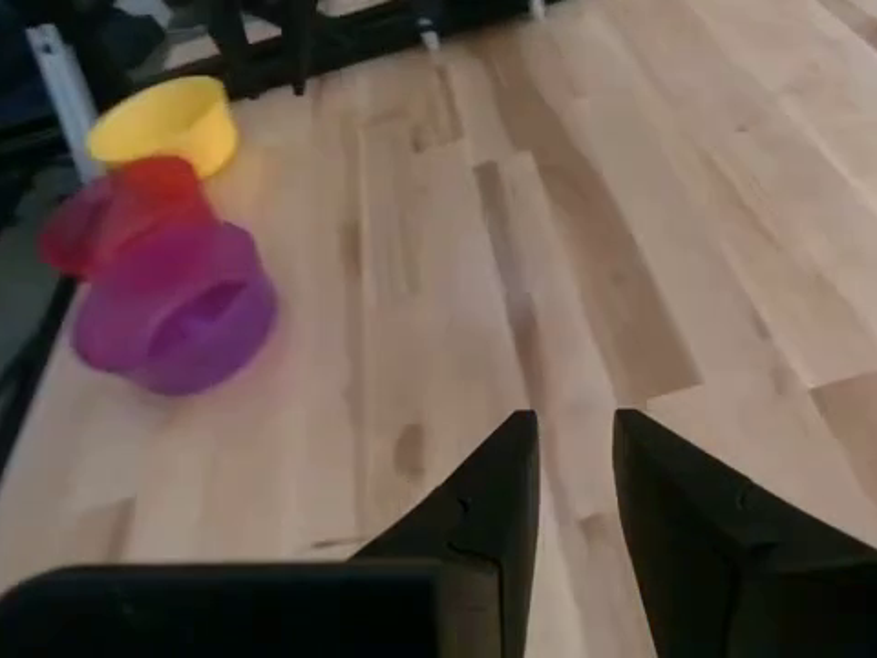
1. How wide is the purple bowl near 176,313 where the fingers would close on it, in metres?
0.117
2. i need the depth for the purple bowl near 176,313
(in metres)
0.411
